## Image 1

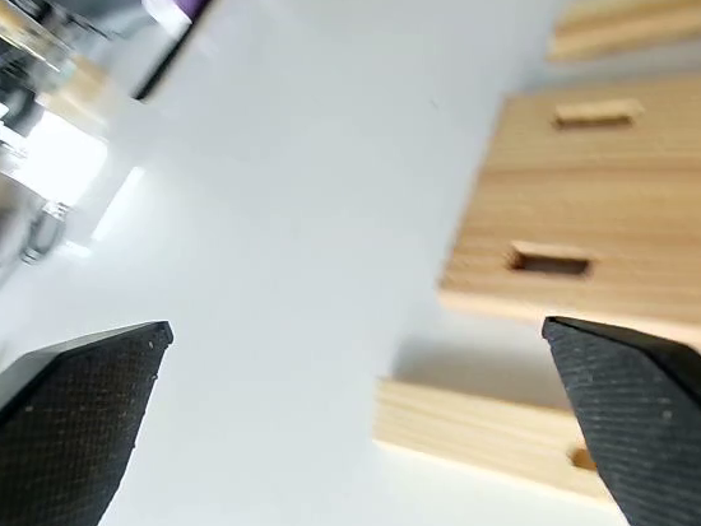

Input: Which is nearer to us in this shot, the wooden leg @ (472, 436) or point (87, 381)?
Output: Point (87, 381).
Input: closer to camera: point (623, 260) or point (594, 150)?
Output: Point (623, 260).
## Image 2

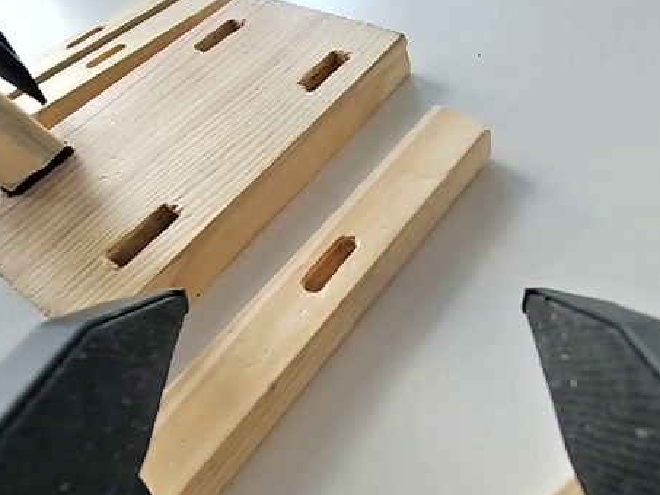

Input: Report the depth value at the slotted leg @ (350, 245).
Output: 18.8cm.
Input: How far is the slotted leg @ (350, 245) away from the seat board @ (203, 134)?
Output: 10.3cm.
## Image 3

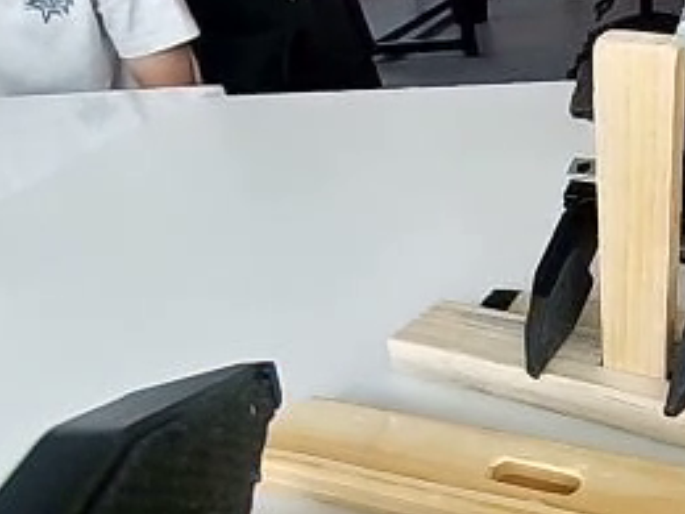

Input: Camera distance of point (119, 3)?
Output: 107.0cm.
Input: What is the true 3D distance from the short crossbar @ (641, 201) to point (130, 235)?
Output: 38.2cm.
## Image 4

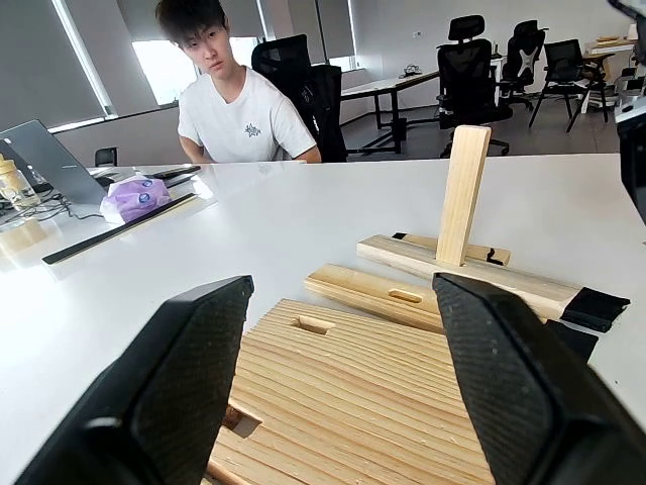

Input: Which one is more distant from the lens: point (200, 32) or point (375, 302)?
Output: Point (200, 32).
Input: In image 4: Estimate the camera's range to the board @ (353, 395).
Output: 18.8cm.
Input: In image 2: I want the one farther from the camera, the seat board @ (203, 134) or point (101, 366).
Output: The seat board @ (203, 134).
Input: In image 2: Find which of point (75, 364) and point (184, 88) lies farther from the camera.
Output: Point (184, 88).
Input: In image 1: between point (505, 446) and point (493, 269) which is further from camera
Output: Point (493, 269).
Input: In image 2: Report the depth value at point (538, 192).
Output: 20.2cm.
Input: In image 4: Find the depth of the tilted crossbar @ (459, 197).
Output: 28.0cm.
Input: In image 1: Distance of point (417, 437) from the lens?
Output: 18.3cm.
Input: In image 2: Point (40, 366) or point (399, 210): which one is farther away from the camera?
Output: Point (399, 210).
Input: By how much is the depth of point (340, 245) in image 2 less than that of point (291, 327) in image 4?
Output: 6.3cm.
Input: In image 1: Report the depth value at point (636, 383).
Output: 6.2cm.
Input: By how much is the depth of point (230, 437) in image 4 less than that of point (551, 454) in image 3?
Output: 7.0cm.
